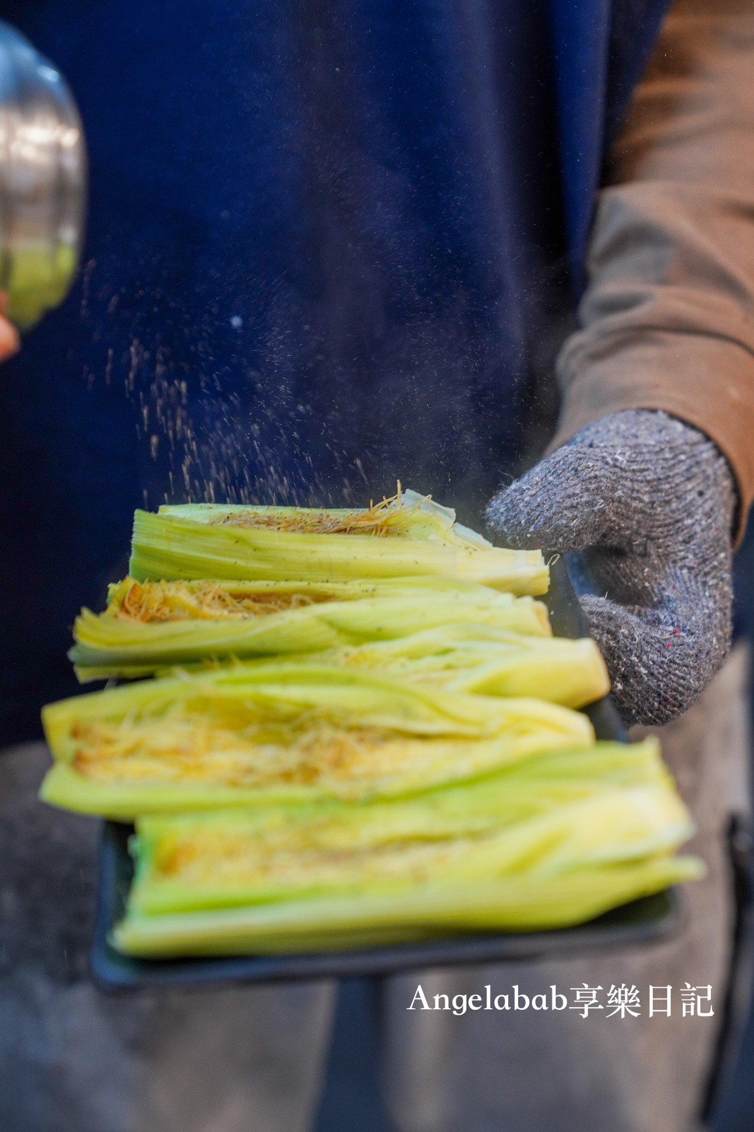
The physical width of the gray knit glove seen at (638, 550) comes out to 9.7cm.
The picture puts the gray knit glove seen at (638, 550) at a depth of 46.5cm.
